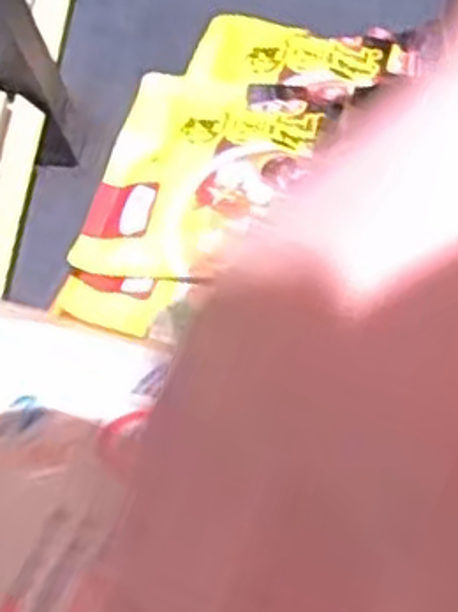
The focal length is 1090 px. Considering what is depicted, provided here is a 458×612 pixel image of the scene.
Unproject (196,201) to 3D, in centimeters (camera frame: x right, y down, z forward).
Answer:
(-2.2, -7.2, 75.3)

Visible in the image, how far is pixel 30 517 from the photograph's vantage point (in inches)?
9.47

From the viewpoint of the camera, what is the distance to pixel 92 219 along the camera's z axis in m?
0.77

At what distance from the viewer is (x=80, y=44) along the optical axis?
883mm

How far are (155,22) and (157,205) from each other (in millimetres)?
210

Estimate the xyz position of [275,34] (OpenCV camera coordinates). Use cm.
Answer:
(3.7, -21.6, 85.5)

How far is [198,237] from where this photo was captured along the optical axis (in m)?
0.72

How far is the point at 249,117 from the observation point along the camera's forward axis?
0.79 meters

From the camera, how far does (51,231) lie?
0.84m

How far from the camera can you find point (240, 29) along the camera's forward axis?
86.4cm

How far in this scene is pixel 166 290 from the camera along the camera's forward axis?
0.73m

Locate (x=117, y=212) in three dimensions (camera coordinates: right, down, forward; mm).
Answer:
(-79, -66, 772)

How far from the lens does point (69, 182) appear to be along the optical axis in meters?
0.86
